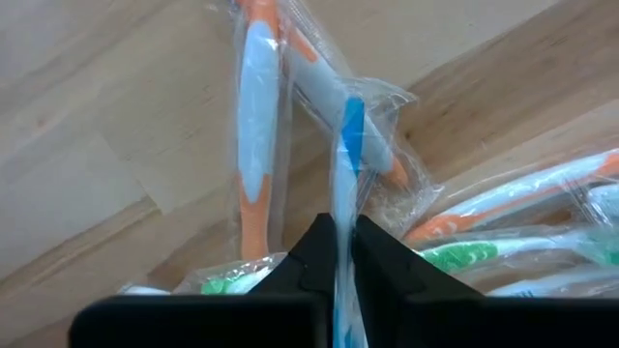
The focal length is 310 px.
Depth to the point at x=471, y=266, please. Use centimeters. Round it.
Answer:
13 cm
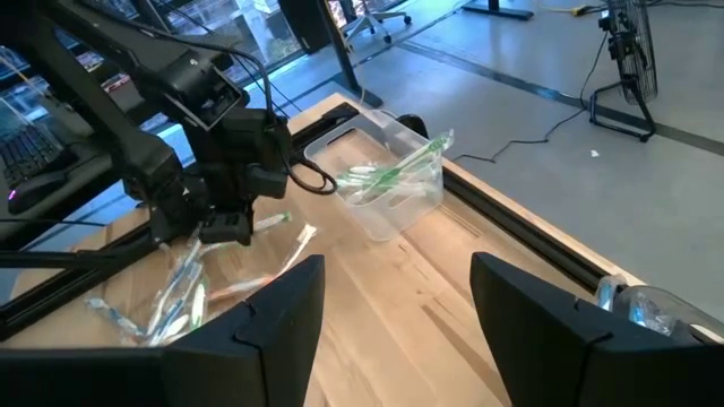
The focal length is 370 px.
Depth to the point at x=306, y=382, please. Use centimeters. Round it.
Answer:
9 cm
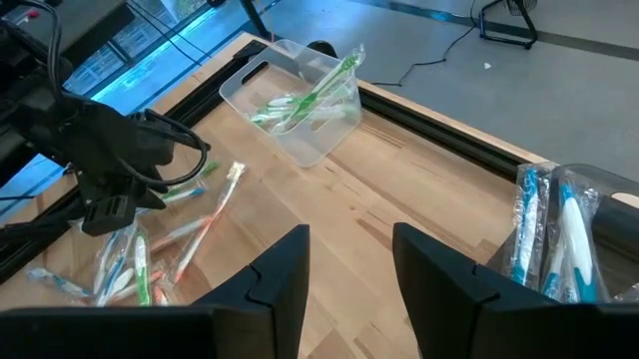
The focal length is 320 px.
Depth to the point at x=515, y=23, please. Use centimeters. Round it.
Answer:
169 cm
